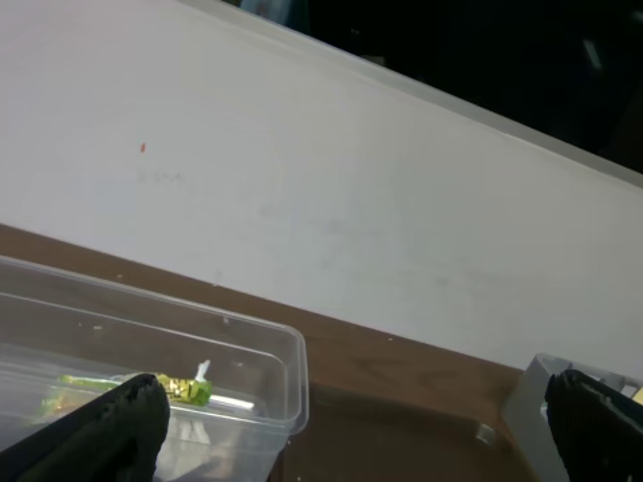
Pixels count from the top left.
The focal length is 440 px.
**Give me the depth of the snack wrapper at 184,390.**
38.5cm

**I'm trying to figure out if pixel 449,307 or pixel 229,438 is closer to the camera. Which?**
pixel 229,438

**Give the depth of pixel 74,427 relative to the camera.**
7.1cm

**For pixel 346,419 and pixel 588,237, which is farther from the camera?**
pixel 588,237

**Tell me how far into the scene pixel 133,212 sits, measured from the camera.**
63.5cm

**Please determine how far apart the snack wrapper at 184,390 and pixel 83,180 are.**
37.7cm

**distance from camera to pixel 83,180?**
61.8cm

